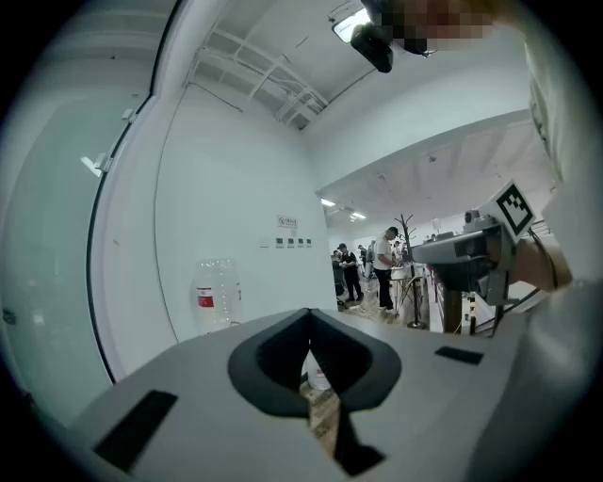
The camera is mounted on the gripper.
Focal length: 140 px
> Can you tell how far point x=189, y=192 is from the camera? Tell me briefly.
Looks like 0.80 metres.
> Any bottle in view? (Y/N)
Y
